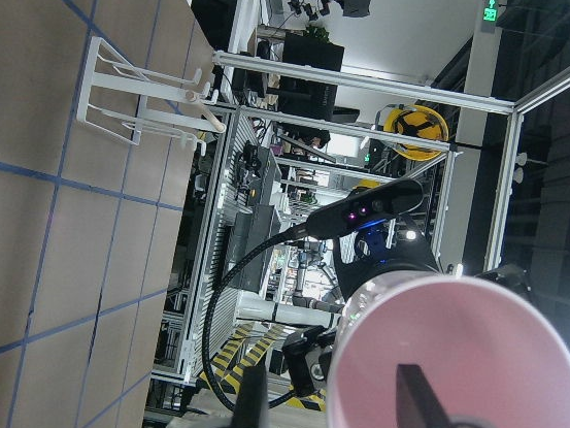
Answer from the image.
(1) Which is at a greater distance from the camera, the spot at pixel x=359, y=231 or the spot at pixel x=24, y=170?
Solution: The spot at pixel x=24, y=170, it's more distant.
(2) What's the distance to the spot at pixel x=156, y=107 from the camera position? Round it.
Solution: I'd estimate 1.06 metres.
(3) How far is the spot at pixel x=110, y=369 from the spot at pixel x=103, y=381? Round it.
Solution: 0.03 metres or so.
